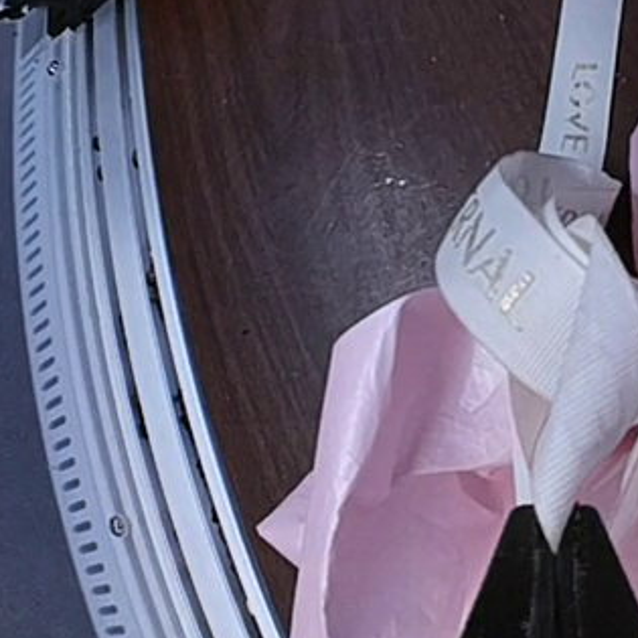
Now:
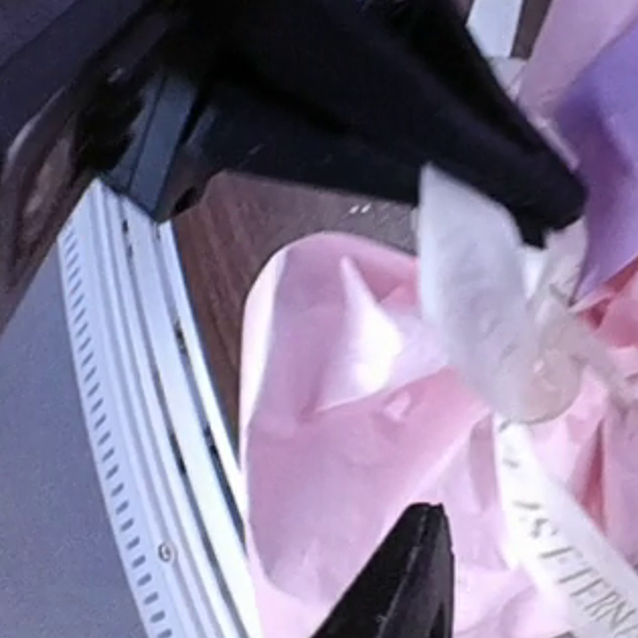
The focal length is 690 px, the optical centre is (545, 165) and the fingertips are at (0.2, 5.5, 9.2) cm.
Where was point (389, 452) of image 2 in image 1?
[474, 514]
